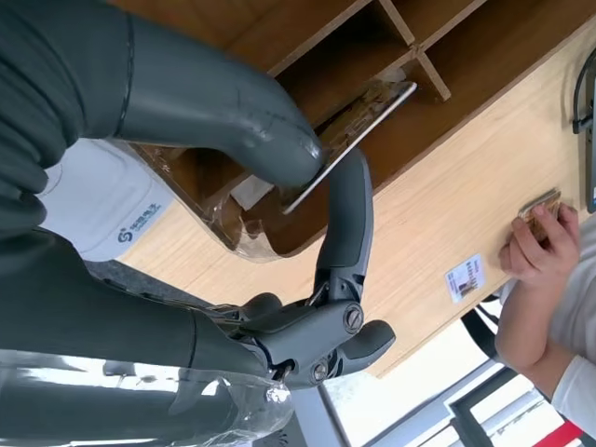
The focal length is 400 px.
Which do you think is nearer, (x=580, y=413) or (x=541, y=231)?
(x=541, y=231)

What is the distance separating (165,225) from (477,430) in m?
3.664

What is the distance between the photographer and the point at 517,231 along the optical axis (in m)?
0.481

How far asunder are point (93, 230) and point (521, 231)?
459mm

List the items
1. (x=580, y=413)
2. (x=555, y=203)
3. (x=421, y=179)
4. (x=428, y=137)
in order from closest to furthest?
1. (x=428, y=137)
2. (x=421, y=179)
3. (x=555, y=203)
4. (x=580, y=413)

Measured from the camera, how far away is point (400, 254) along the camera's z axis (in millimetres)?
440

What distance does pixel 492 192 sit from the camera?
433mm

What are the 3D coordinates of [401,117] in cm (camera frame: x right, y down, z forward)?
(4.6, -4.7, 17.6)

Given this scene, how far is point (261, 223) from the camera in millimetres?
181

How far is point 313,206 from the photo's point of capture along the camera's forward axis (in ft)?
0.572

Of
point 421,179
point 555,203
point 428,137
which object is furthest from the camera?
point 555,203

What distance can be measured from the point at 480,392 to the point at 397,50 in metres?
3.686

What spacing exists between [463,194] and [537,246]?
14.6 cm

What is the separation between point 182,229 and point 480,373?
11.291ft

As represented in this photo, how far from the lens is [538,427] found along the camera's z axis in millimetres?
3517

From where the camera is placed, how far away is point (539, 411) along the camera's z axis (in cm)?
356.8

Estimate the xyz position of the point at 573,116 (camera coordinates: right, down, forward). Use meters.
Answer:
(0.283, -0.110, 0.394)

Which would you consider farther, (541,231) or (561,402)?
(561,402)

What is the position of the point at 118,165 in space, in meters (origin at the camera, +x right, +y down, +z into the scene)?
(-0.102, -0.033, 0.236)

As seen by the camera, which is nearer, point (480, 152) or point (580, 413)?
point (480, 152)

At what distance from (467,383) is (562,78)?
3.308 metres

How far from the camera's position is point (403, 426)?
124.11 inches

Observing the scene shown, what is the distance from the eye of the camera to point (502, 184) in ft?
1.416
